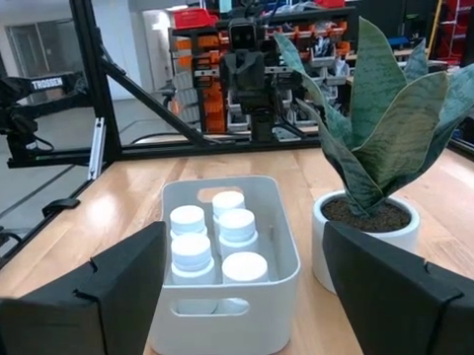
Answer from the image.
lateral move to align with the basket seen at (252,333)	0.02 metres right
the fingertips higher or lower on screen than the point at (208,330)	Higher
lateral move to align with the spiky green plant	0.11 metres right
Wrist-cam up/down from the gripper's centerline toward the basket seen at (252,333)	Down
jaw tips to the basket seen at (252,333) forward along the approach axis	0.09 metres
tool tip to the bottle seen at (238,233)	0.20 metres
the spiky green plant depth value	0.23 metres
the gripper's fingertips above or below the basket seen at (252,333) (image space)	Above
